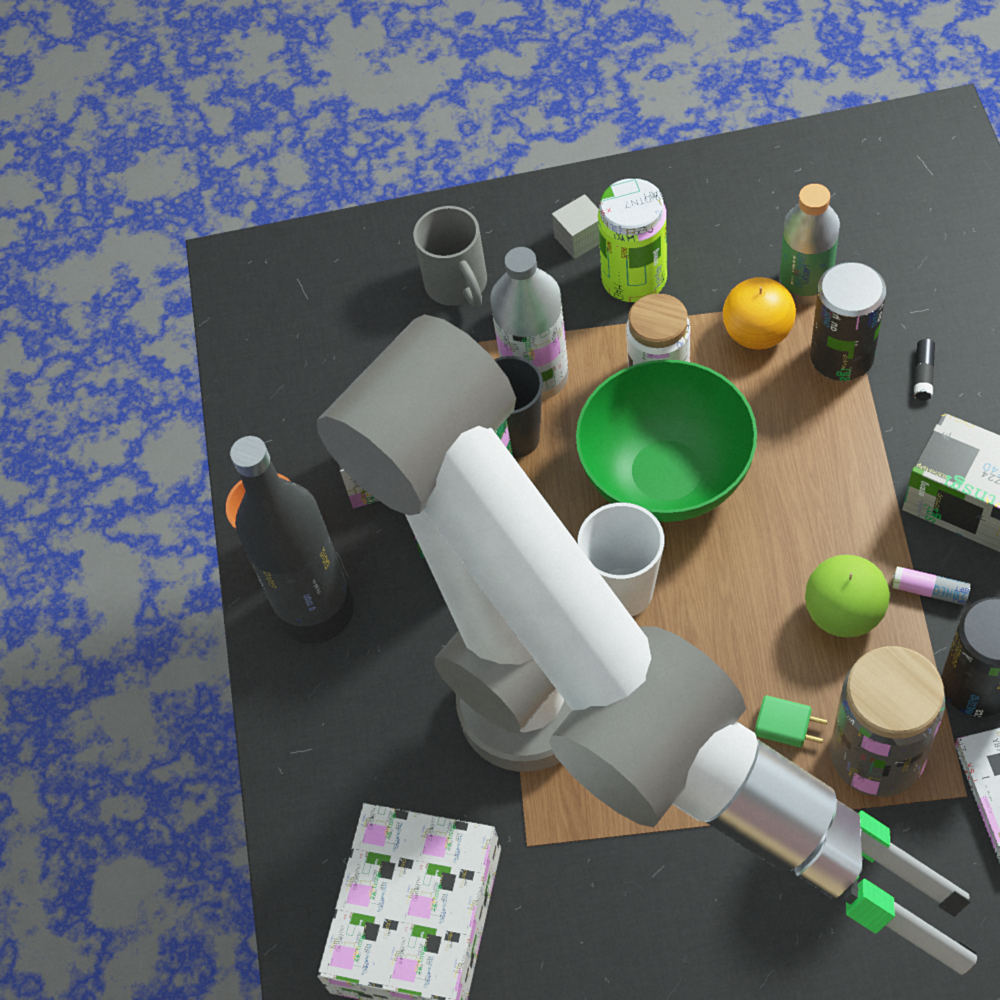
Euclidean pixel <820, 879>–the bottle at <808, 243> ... 0.74 m
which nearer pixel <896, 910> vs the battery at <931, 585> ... Pixel <896, 910>
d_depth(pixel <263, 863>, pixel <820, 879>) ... 0.34 m
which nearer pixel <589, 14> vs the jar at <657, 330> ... The jar at <657, 330>
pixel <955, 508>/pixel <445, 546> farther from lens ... Pixel <955, 508>
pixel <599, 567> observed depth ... 1.62 m
